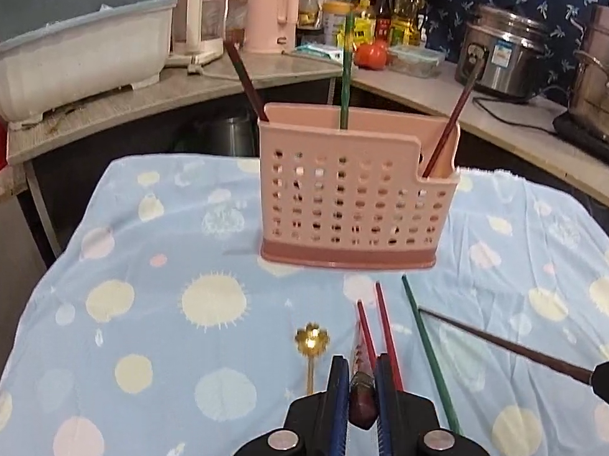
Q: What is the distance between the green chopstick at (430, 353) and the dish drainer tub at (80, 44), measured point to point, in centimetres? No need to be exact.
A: That's roughly 74 centimetres.
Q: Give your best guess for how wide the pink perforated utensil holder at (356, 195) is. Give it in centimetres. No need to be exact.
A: Looks like 18 centimetres.
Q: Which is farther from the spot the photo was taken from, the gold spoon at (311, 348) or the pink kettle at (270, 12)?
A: That's the pink kettle.
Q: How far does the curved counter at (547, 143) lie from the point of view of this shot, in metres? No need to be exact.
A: That's 0.76 metres.
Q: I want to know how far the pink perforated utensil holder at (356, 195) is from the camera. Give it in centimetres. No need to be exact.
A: The camera is 34 centimetres from the pink perforated utensil holder at (356, 195).
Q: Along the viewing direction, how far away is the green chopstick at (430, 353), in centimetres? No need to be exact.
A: I'd estimate 32 centimetres.
